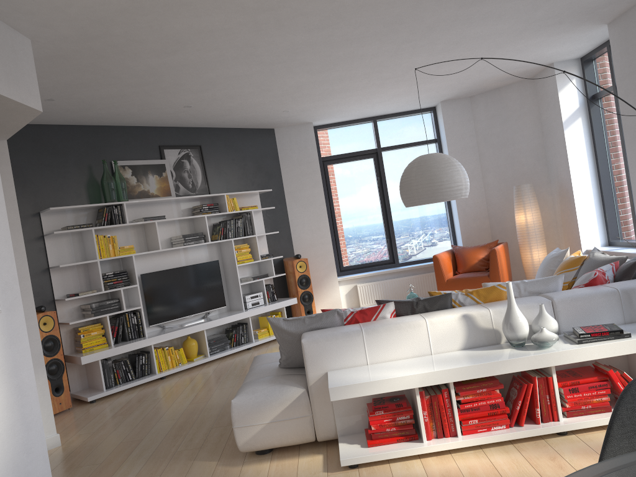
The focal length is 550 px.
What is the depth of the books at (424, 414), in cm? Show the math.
Edges: (421, 387), (429, 440)
Physical span ≈ 32.1 cm
Span in the image = √((429 - 421)² + (440 - 387)²) = 54 px
Distance = focal length · physical span / span in the image = 550 · 32.1 / 54 = 326.9 cm
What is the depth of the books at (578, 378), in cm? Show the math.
Edges: (557, 382), (606, 375)
Physical span ≈ 30.1 cm
Span in the image = √((606 - 557)² + (382 - 375)²) = 49 px
Distance = focal length · physical span / span in the image = 550 · 30.1 / 49 = 337.9 cm
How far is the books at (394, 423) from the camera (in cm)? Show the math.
Edges: (369, 426), (414, 421)
Physical span ≈ 27.7 cm
Span in the image = √((414 - 369)² + (426 - 421)²) = 45 px
Distance = focal length · physical span / span in the image = 550 · 27.7 / 45 = 338.6 cm
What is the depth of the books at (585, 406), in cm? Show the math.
Edges: (561, 408), (610, 404)
Physical span ≈ 29.2 cm
Span in the image = √((610 - 561)² + (408 - 404)²) = 49 px
Distance = focal length · physical span / span in the image = 550 · 29.2 / 49 = 327.8 cm
